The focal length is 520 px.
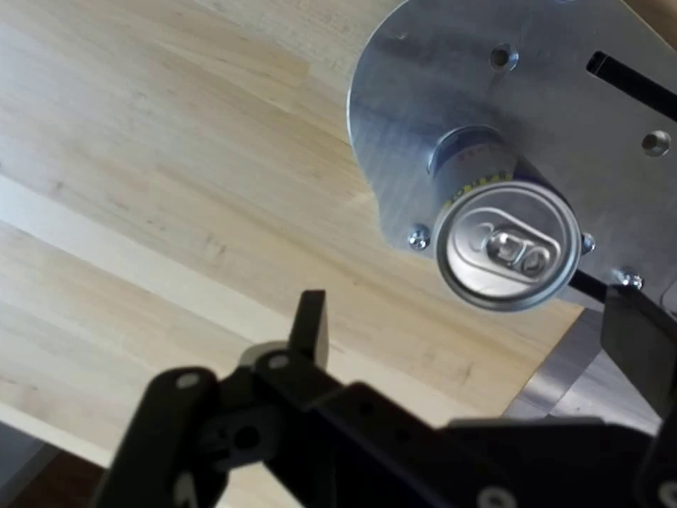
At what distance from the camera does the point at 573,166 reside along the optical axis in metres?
0.301

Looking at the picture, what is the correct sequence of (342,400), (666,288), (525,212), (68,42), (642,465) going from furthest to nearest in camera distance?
1. (68,42)
2. (666,288)
3. (525,212)
4. (342,400)
5. (642,465)

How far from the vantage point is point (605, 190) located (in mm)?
303

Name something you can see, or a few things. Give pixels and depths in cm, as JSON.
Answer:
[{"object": "floor", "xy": [596, 391], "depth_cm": 126.8}, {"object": "lid", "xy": [507, 246], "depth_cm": 20.4}, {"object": "metal plate", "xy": [567, 119], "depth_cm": 29.2}]

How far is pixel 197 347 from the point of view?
41.2 centimetres

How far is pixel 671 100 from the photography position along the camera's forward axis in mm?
279

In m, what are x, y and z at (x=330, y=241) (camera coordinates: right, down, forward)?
(-0.005, -0.009, 0.362)

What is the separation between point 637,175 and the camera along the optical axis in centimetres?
29.7

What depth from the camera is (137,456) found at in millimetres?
90

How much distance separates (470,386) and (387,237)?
0.138m

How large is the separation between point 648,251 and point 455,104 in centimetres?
15.2

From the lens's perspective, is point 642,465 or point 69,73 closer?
point 642,465

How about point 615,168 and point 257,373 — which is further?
point 615,168

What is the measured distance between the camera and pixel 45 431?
1.534ft

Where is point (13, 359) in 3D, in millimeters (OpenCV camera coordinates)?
(-268, 87, 443)

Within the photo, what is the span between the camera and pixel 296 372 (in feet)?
0.369

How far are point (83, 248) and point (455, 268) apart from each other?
0.300 m

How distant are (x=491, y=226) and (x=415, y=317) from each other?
17.9cm
